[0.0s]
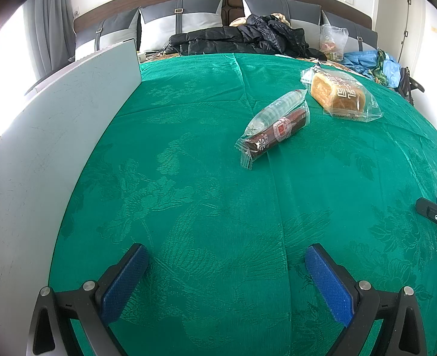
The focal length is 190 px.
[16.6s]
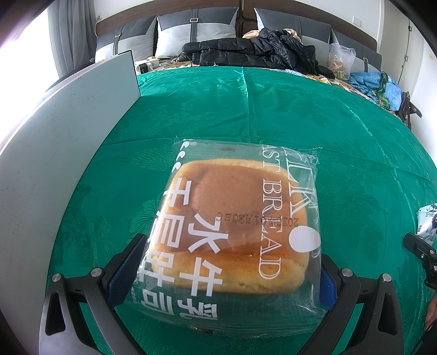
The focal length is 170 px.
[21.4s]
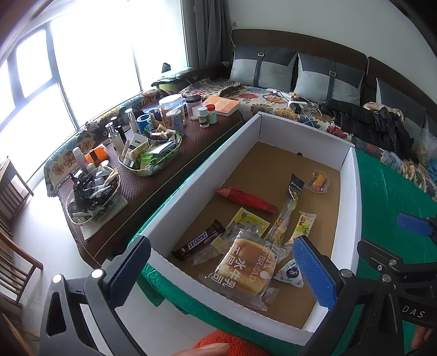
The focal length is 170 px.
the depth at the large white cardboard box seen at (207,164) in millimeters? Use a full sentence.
From the viewpoint of this photo, the large white cardboard box seen at (207,164) is 328 mm away.

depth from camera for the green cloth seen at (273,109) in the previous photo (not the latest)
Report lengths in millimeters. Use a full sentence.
The depth at the green cloth seen at (273,109) in the previous photo (not the latest) is 225 mm.

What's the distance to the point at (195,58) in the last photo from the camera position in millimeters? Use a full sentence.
The estimated depth of the point at (195,58) in the last photo from the camera is 1247 mm.

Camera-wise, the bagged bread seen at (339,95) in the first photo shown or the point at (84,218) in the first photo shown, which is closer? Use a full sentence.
Depth-wise, of the bagged bread seen at (339,95) in the first photo shown and the point at (84,218) in the first photo shown, the nearer is the point at (84,218) in the first photo shown.

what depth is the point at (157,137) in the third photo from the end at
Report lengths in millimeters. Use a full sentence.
Judging by eye, the point at (157,137) in the third photo from the end is 191 mm from the camera.

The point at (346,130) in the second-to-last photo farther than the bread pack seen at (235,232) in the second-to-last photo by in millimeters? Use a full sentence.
The depth of the point at (346,130) in the second-to-last photo exceeds that of the bread pack seen at (235,232) in the second-to-last photo by 132 mm.

